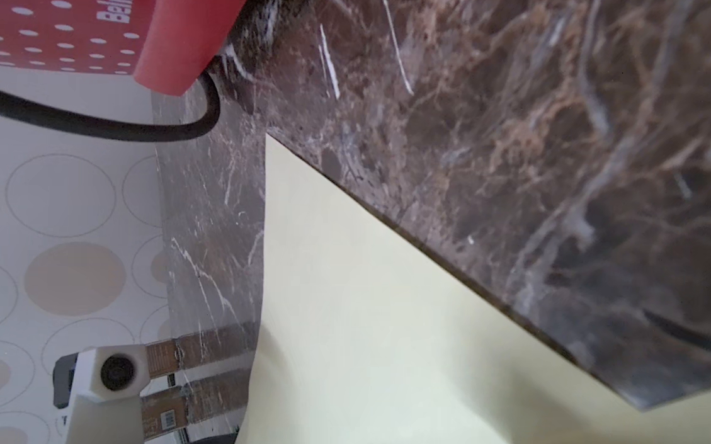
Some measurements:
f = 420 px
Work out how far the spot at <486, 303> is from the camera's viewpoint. 9.4 centimetres
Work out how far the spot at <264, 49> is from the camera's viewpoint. 21.1 centimetres
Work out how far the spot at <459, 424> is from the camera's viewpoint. 10.5 centimetres
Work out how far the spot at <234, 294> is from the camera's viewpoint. 31.0 centimetres
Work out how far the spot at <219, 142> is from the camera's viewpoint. 30.3 centimetres
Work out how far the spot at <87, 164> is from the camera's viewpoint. 62.4 centimetres
